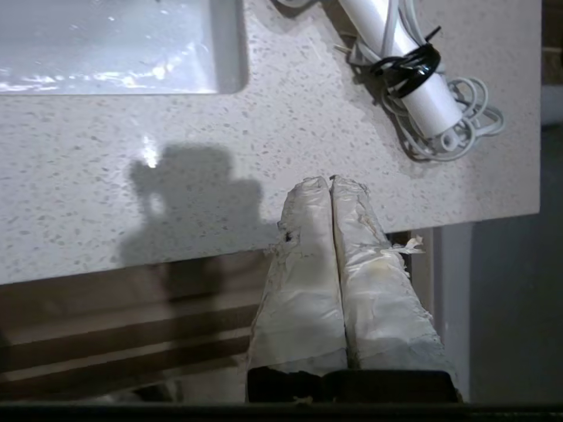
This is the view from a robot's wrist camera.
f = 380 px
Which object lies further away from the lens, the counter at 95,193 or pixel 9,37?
pixel 9,37
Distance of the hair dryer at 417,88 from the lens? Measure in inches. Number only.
11.8
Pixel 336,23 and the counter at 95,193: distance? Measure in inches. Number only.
9.6
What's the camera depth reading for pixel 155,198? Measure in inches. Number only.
11.6
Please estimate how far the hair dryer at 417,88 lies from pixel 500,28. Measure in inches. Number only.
7.0
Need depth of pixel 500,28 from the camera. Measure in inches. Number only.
15.3
